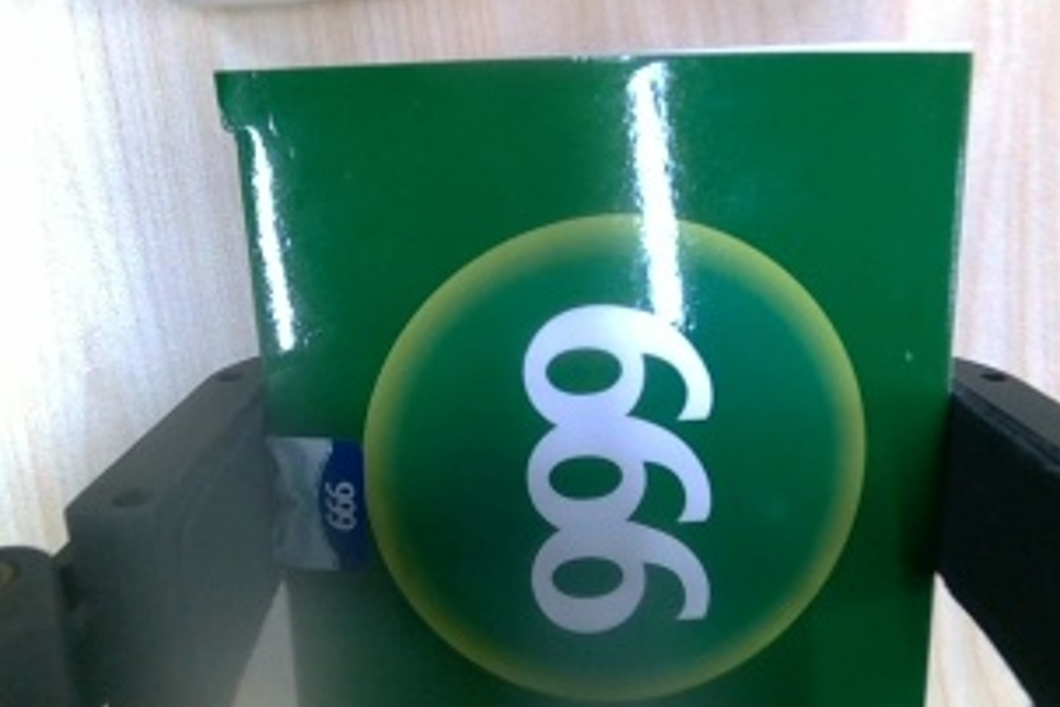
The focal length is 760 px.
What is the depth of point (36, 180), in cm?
15.7
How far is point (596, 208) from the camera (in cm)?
7.5
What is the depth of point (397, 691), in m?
0.087
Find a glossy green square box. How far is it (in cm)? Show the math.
Position in the image: (603, 253)
Edges: (271, 409), (942, 409)
Size in the image = 942 − 271 = 671 px
True size ≈ 7.2 cm
Depth = focal length × true size / size in the image = 760 × 7.2 / 671 = 8.2 cm
